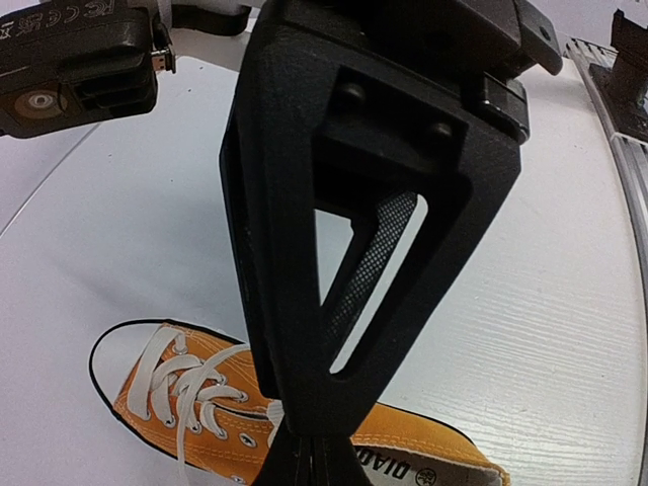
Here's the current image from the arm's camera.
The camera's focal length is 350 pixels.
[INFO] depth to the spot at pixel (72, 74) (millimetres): 59
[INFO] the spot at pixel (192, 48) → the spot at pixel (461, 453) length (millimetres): 185
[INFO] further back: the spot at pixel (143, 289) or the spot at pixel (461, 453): spot at pixel (143, 289)
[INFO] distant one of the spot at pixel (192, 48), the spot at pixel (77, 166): spot at pixel (77, 166)
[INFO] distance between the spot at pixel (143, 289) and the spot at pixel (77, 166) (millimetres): 269
